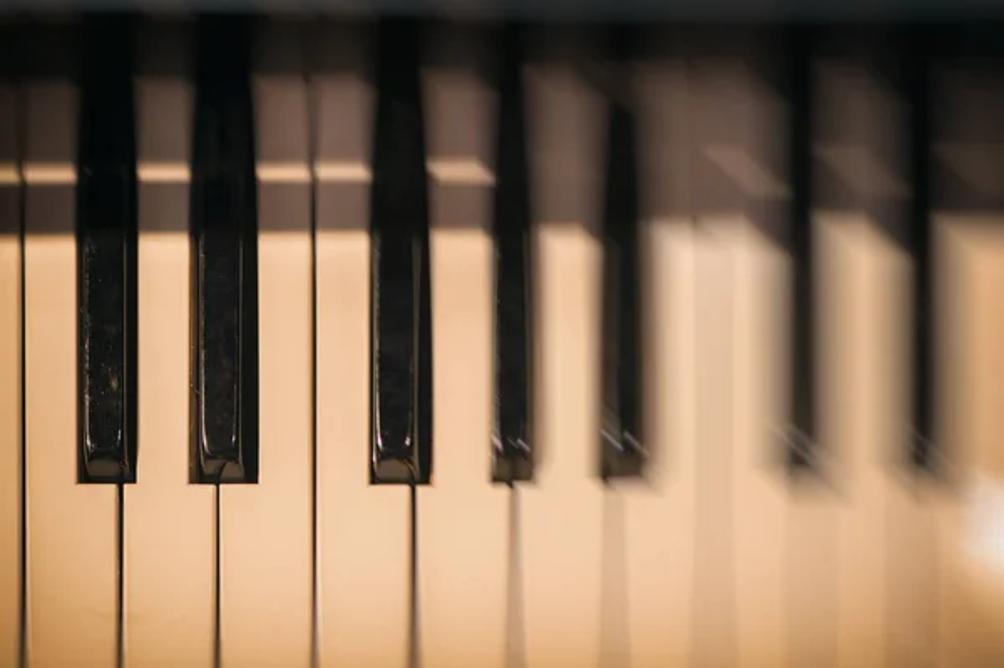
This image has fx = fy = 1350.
Q: What distance separates the worn black key at pixel (x=225, y=256) from the camera in centimetres?
A: Approximately 29.0cm.
Q: Teleop here, how wide is the worn black key at pixel (x=225, y=256) so I can set the jaws in centimetres?
A: Approximately 1.3cm.
Q: Let me know the length of the worn black key at pixel (x=225, y=256). Use centimetres.
A: Approximately 9.9cm.
